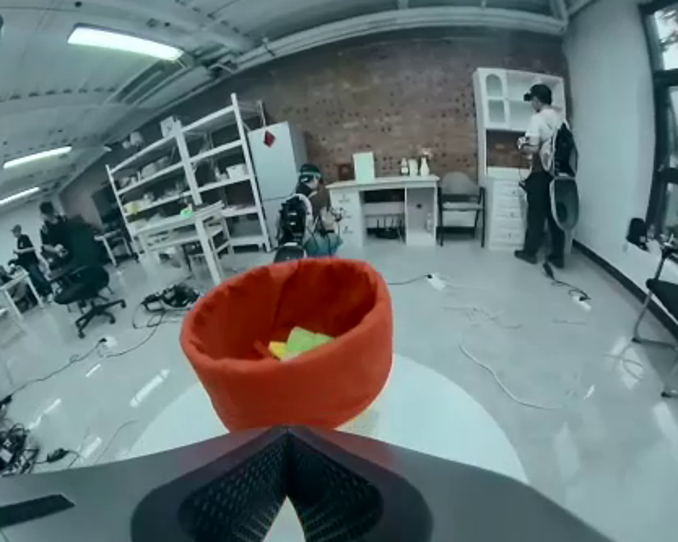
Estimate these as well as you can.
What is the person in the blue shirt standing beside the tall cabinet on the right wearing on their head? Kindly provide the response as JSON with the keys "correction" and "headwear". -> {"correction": "The shirt of the person beside the tall cabinet is white, not blue.", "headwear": "a dark cap"}
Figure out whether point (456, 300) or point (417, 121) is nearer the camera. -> point (456, 300)
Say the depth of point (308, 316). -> about 0.29 metres
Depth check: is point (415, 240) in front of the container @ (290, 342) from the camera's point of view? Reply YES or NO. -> NO
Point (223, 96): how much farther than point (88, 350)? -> about 1.55 metres
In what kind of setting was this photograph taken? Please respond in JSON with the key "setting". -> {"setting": "an indoor workspace"}
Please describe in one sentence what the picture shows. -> The picture shows a red-orange fabric basket holding green and yellow items on a round white surface, with people, shelves and furniture in the room behind it.
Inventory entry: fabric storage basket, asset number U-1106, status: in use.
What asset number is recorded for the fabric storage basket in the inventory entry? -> The recorded asset number is U-1106.
